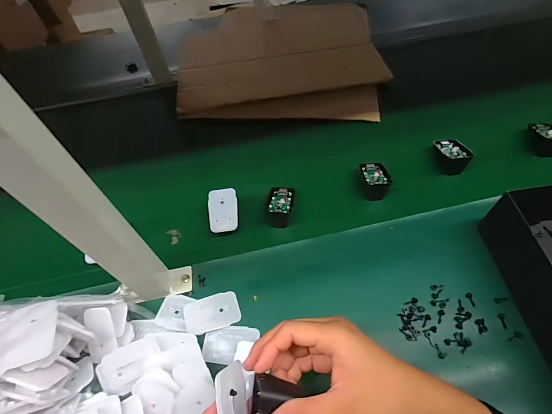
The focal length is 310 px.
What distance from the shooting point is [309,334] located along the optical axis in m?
0.262

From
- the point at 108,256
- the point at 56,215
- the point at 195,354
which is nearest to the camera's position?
the point at 56,215

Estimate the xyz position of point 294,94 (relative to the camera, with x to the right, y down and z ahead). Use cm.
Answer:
(4.4, -26.7, 73.0)

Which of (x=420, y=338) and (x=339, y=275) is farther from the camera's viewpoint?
(x=339, y=275)

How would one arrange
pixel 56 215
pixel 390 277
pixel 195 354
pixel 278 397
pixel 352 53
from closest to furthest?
pixel 278 397 < pixel 56 215 < pixel 195 354 < pixel 390 277 < pixel 352 53

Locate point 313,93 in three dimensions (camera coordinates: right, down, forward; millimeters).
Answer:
(88, -268, 725)

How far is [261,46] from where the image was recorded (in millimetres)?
900

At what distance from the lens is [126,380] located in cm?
36.9

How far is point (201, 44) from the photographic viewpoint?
93.6cm

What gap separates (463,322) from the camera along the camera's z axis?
0.379 m

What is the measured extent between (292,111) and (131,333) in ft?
1.830

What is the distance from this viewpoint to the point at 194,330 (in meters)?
0.388

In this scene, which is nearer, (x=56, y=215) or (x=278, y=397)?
(x=278, y=397)

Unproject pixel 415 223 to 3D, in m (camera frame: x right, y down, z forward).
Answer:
(0.211, 0.024, 0.462)

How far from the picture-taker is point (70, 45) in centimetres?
124.6

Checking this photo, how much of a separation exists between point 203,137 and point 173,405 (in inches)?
31.02

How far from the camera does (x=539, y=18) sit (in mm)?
1036

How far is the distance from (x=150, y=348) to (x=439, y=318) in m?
0.356

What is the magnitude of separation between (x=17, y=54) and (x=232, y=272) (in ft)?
4.231

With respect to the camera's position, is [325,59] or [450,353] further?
[325,59]

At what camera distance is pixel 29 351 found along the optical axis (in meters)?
0.324

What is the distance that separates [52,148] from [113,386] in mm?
284

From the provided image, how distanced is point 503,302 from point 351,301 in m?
0.188
